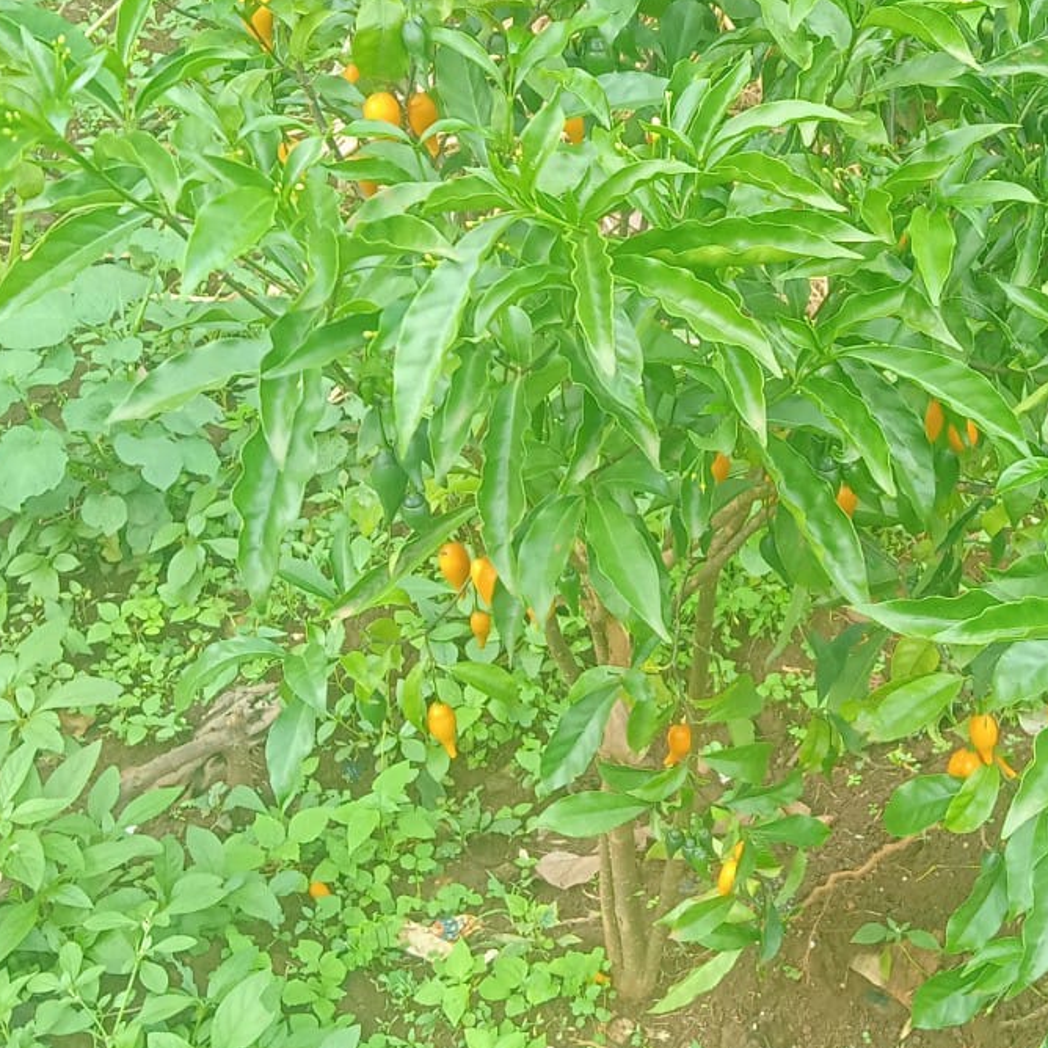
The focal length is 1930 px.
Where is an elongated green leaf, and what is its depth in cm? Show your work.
Pixel: (435, 327)
Edges: (396, 443), (485, 218)
Size in pixels = √((485 − 396)² + (443 − 218)²) = 242 px
Physical size ≈ 15.0 cm
Distance from the camera = focal length × physical size ÷ size in pixels = 1930 × 15.0 ÷ 242 = 119.6 cm
